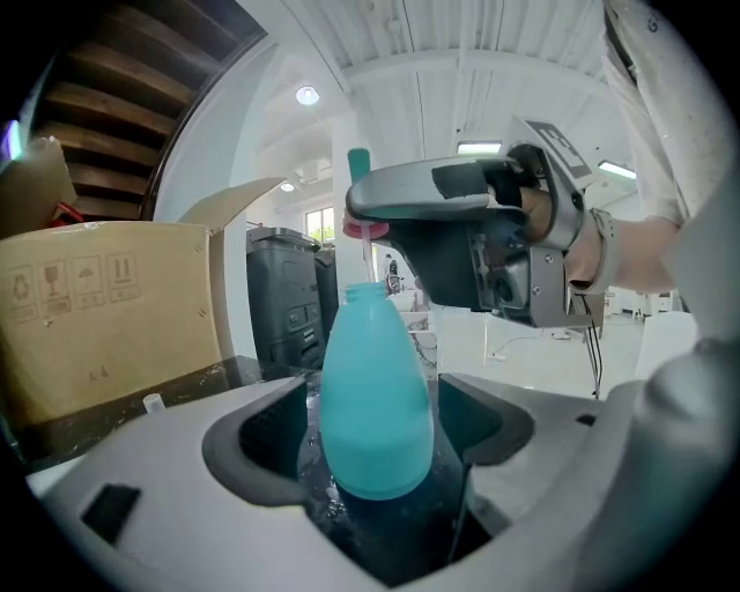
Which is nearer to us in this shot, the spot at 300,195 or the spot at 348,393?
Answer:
The spot at 348,393.
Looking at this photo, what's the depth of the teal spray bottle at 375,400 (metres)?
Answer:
0.089 m.
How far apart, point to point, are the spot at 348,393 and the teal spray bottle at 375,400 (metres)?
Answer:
0.016 m.
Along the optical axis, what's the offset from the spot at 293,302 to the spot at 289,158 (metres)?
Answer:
2.676 m.
